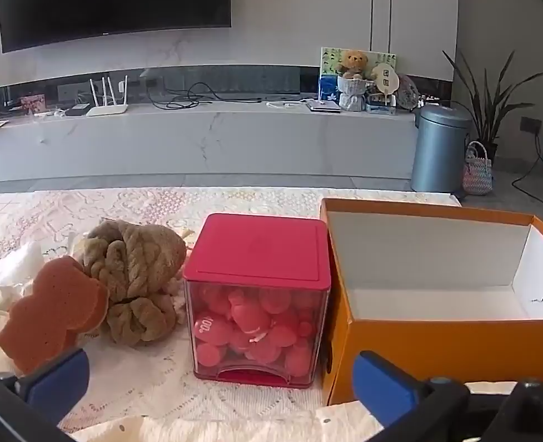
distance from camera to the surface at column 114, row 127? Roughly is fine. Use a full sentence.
Relative to the camera, the surface at column 114, row 127 sits at a depth of 179 centimetres.
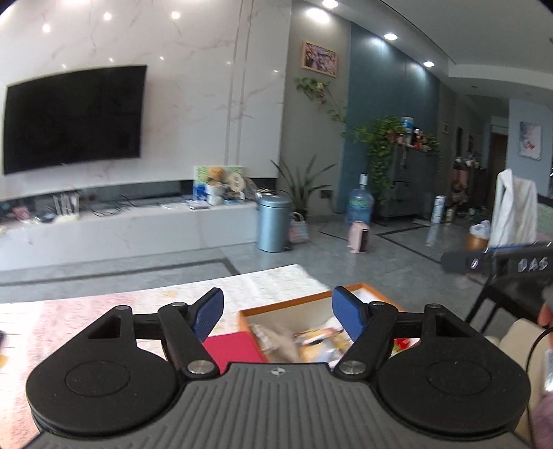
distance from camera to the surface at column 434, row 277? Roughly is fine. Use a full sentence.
Relative to the camera, the surface at column 434, row 277 sits at a depth of 165 centimetres.
